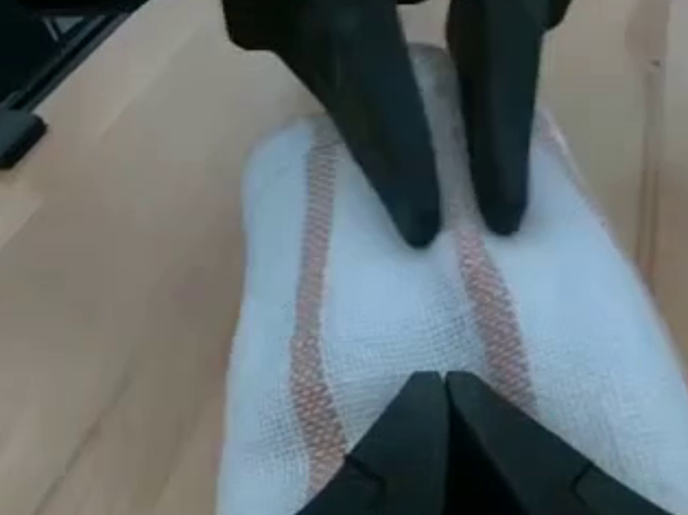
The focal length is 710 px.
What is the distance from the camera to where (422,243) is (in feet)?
0.391

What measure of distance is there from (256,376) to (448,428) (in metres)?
0.045

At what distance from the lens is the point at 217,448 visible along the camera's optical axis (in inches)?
5.88

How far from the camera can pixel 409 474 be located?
0.071m

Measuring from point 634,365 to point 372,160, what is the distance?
0.180ft

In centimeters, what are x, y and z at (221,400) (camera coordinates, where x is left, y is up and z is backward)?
(2.7, -3.2, -15.8)

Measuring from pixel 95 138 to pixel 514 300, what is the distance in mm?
190

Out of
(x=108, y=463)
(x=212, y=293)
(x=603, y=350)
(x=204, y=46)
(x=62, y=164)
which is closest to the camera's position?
(x=603, y=350)

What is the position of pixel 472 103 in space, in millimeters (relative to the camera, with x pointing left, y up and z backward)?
(-23, 27, -125)

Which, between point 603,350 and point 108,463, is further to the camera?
point 108,463

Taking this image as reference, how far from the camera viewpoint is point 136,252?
0.665 feet

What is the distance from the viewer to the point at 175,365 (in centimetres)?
16.9

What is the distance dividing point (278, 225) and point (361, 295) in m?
0.029

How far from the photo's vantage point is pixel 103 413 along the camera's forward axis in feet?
0.537

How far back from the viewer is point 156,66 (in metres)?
0.283

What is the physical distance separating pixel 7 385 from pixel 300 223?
9.4 cm

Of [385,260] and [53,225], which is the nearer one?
[385,260]

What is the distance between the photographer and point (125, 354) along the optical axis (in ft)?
0.576

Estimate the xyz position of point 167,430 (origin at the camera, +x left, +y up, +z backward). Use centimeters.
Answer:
(3.9, -3.8, -15.6)

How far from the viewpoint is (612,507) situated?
0.064m

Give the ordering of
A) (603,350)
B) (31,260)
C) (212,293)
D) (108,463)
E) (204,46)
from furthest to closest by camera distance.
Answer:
(204,46)
(31,260)
(212,293)
(108,463)
(603,350)

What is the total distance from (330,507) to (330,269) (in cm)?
6.2

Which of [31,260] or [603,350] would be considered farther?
[31,260]
